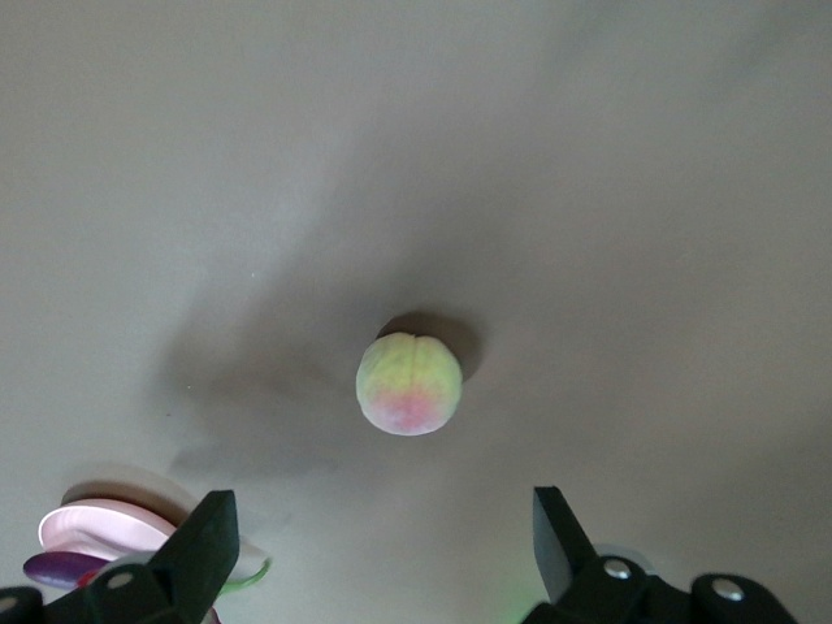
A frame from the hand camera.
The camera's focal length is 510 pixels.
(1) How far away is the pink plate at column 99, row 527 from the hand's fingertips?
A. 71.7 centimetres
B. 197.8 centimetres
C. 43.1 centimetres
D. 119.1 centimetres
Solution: C.
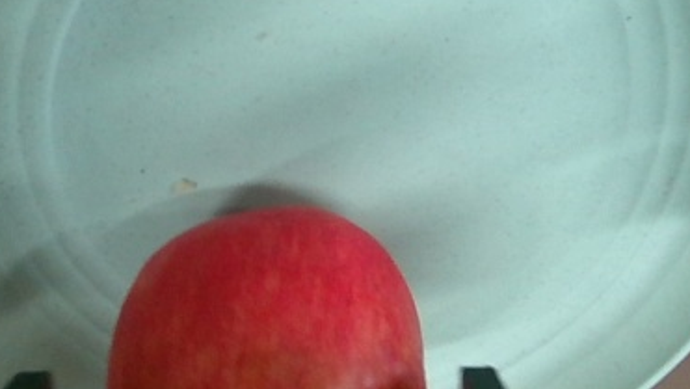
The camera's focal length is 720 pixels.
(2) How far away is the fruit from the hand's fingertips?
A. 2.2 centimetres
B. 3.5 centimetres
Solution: A.
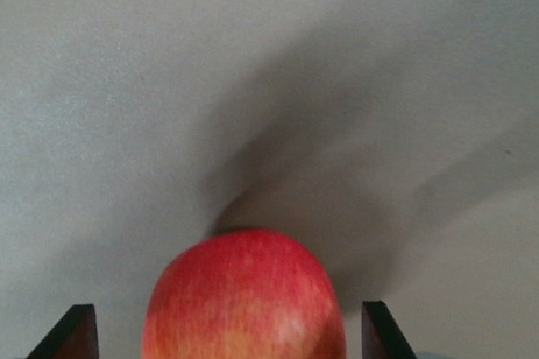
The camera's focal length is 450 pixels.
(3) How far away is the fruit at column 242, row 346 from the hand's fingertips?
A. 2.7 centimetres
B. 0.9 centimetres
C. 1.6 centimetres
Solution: A.
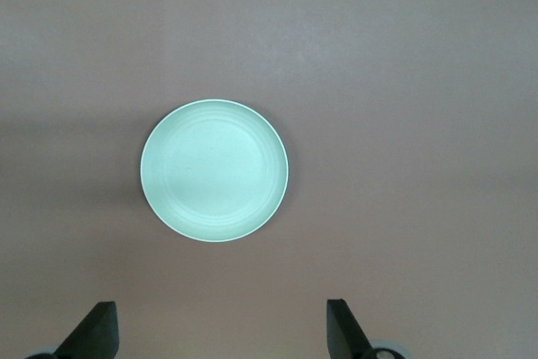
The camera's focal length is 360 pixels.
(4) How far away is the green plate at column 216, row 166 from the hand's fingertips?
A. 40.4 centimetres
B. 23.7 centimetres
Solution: A.
